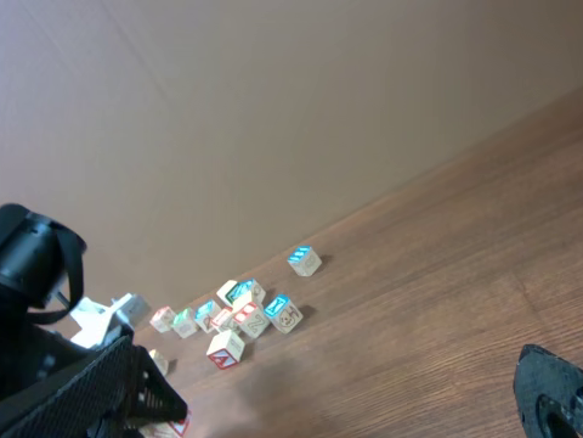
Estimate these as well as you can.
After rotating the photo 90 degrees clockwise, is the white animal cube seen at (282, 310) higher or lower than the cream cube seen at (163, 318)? Lower.
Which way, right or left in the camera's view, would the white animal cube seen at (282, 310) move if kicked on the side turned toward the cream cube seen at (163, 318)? Right.
